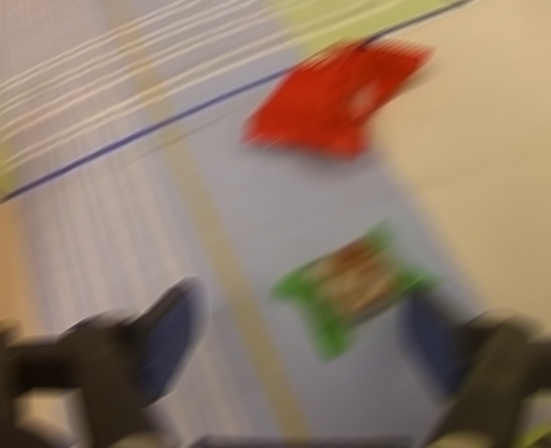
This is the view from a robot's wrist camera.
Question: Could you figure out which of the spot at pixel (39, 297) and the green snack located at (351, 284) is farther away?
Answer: the spot at pixel (39, 297)

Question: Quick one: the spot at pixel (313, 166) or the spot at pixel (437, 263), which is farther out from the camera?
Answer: the spot at pixel (313, 166)

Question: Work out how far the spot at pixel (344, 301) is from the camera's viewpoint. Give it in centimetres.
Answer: about 16.7 cm

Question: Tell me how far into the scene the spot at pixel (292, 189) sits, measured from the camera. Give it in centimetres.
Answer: about 20.6 cm

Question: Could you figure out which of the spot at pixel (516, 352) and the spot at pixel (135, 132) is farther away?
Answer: the spot at pixel (135, 132)

